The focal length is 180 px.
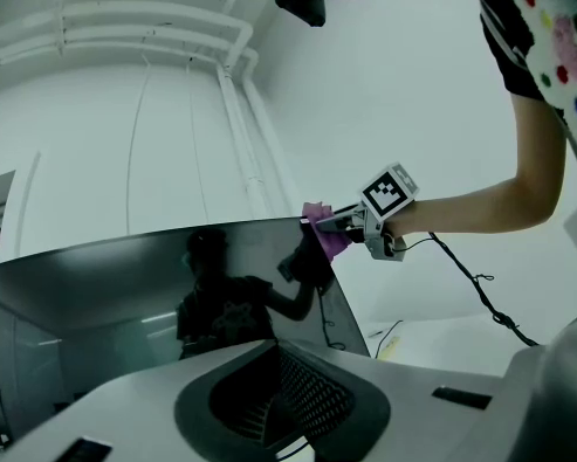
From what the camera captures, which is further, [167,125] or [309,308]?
[167,125]

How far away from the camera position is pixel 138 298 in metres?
0.179

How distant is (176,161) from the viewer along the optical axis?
714 mm

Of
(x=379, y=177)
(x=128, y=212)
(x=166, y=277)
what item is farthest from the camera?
(x=128, y=212)

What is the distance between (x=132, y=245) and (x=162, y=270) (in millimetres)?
61

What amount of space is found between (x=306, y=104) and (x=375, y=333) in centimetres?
141.8

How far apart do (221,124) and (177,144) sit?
0.336 meters

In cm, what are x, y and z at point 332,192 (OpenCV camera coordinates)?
(24.6, -21.6, 96.9)

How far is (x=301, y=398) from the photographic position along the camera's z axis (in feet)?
0.231

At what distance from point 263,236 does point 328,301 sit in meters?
0.174

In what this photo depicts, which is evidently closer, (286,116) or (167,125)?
(167,125)

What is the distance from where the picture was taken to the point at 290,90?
1.216m

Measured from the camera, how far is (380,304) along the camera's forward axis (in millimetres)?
756

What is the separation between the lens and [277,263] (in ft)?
1.023

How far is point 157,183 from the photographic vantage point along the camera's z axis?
63.1 cm

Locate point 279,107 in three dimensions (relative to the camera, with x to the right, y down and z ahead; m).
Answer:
(-0.068, -1.003, 1.296)

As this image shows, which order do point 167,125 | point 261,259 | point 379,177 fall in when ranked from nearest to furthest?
point 379,177 → point 261,259 → point 167,125

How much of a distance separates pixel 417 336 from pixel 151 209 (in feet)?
3.685

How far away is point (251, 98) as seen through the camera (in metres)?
1.185

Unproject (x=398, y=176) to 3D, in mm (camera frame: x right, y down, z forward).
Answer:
(167, -87, 245)

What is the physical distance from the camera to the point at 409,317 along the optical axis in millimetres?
653

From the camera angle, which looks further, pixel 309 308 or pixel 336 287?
pixel 336 287

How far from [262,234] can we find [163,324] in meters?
0.220
